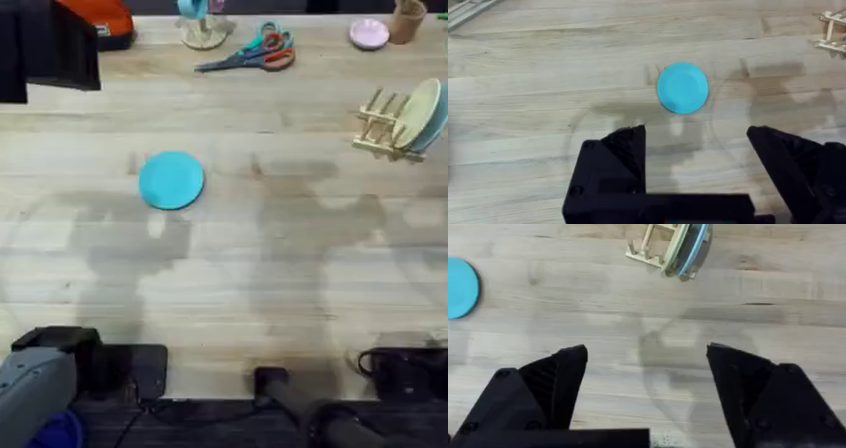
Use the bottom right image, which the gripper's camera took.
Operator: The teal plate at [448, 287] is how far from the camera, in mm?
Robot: 488 millimetres
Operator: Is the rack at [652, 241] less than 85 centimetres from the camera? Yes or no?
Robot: Yes
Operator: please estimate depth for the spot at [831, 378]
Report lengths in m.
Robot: 0.458 metres
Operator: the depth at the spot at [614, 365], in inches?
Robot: 18.8 inches
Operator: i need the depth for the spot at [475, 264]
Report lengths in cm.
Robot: 48.7 centimetres
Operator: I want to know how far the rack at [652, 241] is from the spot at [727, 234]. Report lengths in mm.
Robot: 130 millimetres
